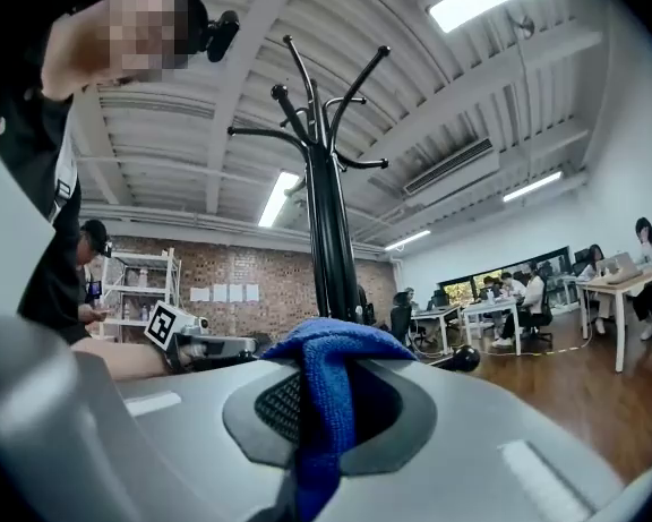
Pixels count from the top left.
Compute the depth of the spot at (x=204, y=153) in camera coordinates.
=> The range from the camera to the spot at (x=204, y=153) is 1737 mm.
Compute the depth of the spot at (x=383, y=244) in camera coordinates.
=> The range from the camera to the spot at (x=383, y=244) is 4928 mm.
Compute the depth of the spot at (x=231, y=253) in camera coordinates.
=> The range from the camera to the spot at (x=231, y=253) is 3012 mm.
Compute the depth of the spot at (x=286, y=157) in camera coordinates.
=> The range from the camera to the spot at (x=286, y=157) is 2084 mm.
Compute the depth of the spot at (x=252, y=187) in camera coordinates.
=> The range from the camera to the spot at (x=252, y=187) is 2508 mm.
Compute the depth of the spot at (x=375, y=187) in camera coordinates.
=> The range from the camera to the spot at (x=375, y=187) is 2794 mm.
